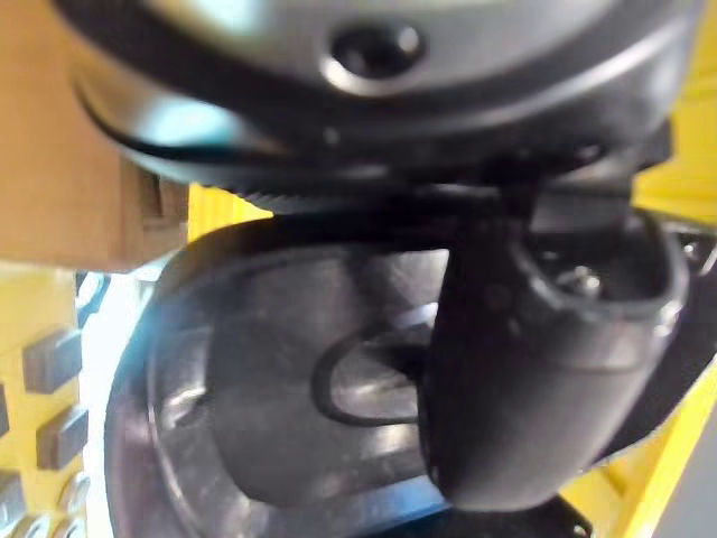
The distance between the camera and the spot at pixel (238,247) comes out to 8cm.
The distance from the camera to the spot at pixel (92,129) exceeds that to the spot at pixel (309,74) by 3cm.
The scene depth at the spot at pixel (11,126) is 7cm.
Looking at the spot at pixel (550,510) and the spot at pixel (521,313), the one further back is the spot at pixel (550,510).
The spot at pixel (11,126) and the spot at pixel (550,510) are 23cm apart.
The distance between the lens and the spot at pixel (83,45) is 4cm.
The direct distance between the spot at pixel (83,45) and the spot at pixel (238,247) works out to 4cm.
